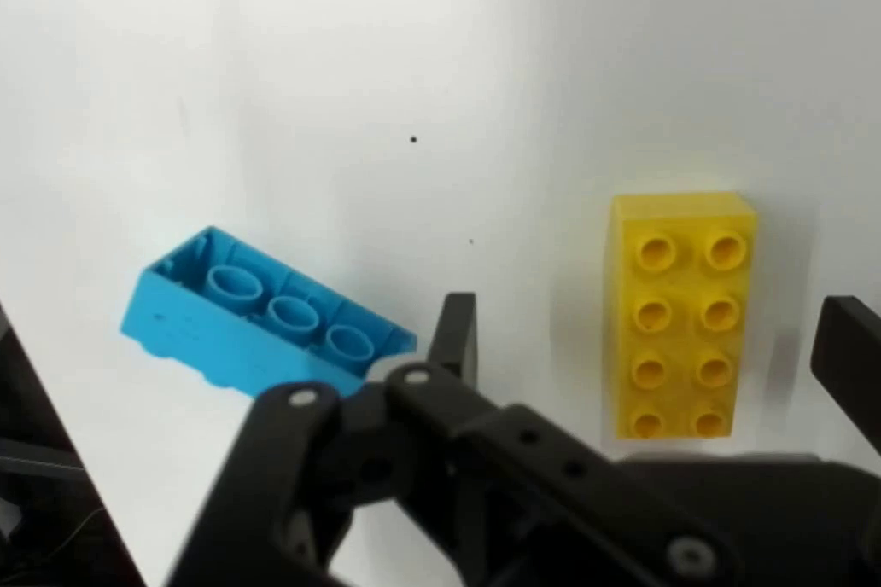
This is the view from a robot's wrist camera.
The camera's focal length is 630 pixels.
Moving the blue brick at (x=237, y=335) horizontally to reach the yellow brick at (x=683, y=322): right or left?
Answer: right
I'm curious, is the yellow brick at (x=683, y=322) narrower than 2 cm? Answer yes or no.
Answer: No.
